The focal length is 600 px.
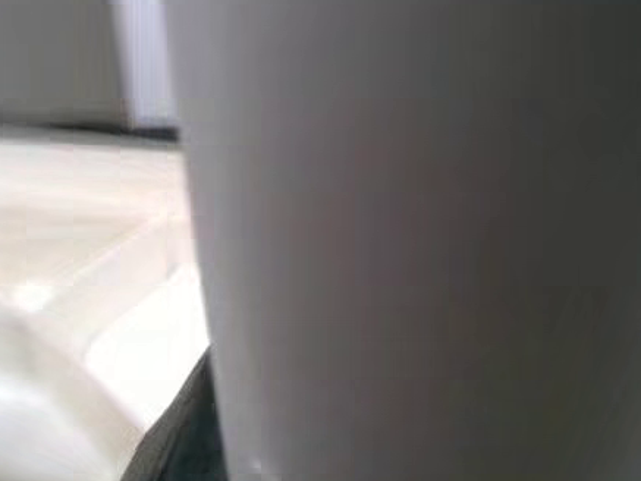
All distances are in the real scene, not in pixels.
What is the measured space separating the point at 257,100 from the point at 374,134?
0.010m

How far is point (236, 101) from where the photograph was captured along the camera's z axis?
0.051 metres

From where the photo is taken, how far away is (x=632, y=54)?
4.2 cm

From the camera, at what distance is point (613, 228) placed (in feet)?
0.153

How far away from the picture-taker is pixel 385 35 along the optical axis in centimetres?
4.4

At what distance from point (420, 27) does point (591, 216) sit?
0.020 metres

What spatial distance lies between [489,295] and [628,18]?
0.077 feet

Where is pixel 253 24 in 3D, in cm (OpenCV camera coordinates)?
(-0.5, -1.7, 4.7)

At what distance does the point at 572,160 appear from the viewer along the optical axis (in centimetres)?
4.5

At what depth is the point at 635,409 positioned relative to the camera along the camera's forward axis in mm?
53

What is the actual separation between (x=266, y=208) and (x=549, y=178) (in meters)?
0.024

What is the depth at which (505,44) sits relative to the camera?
0.139 ft

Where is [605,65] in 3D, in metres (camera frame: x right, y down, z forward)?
(0.021, -0.013, 0.042)

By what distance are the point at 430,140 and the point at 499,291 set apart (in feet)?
0.047

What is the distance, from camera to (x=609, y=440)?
5.5 cm

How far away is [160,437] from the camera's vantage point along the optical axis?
0.226ft

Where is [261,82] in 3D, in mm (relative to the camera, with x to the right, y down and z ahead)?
(-5, -13, 49)
